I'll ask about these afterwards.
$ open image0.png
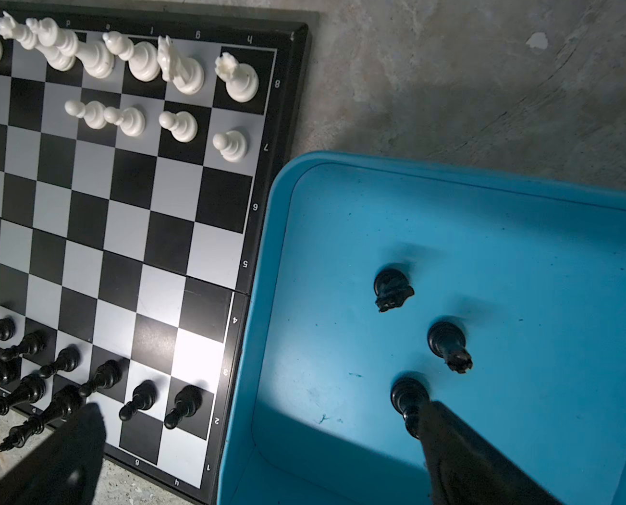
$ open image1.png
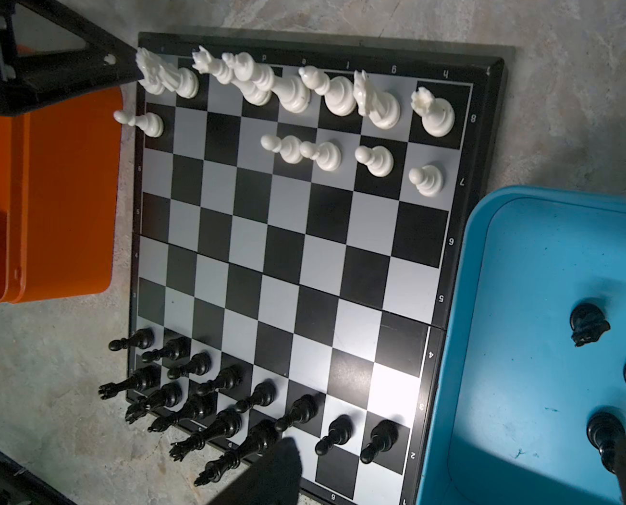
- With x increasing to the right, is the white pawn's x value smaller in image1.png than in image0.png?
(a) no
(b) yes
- (a) no
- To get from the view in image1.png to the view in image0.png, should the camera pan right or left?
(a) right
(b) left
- (a) right
